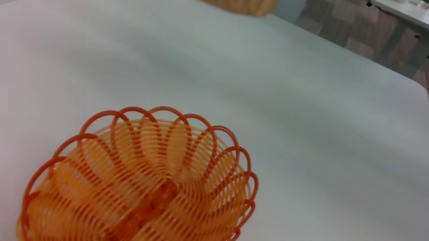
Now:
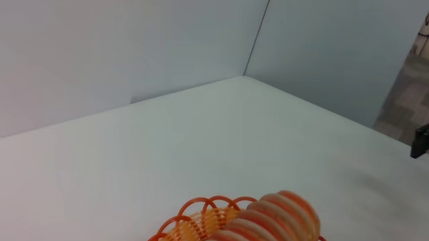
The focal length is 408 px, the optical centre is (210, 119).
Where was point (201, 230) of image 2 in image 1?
[111, 147]
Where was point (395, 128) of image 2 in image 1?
[316, 23]
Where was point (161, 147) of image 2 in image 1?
[63, 50]
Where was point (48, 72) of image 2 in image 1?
out of view
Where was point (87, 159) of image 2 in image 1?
out of view
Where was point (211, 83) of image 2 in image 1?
out of view
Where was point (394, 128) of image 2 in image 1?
[316, 23]
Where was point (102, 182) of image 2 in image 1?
out of view
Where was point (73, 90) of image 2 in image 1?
out of view
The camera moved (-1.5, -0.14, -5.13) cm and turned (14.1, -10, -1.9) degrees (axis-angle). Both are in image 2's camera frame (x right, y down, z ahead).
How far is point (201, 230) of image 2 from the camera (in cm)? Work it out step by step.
In image 1: (111, 147)
Lens distortion: small
With the camera's turn undone = (111, 147) rotated by (-14.1, 10, 1.9) degrees = (179, 247)
Parallax in x = 179 - 201 = -22 px
Pixels from centre = 179 - 210 = -31 px
Depth = (focal length * move right - pixels from centre * move ahead) / parallax = (408 * (-1.5) - (-31) * (-5.13)) / (-22) = (-612 - 159.03) / (-22) = -771.03 / (-22) = 35.0 cm
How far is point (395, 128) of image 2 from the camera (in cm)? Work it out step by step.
In image 1: (316, 23)
Lens distortion: small
With the camera's turn undone = (316, 23) rotated by (-14.1, 10, 1.9) degrees = (394, 127)
Parallax in x = 394 - 395 = -1 px, too small to triangulate
Depth by eye ≈ 280.0 cm
